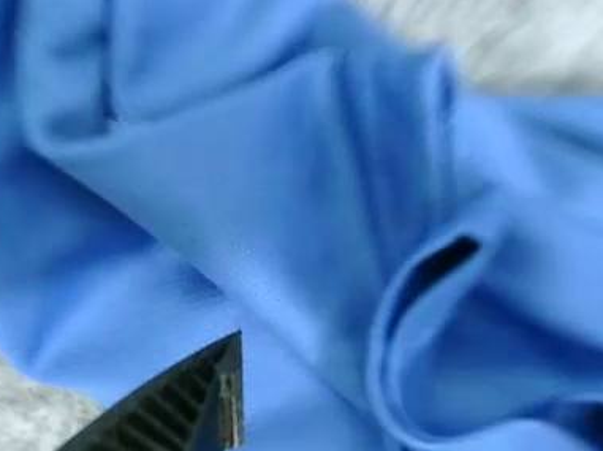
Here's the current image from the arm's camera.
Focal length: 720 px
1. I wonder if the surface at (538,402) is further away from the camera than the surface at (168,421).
Yep
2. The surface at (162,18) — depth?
Approx. 13.3cm
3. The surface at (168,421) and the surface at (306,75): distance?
Approx. 6.7cm
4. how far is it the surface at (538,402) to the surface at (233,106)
Approx. 8.3cm
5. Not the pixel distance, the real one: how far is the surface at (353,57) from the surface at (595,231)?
Approx. 5.8cm
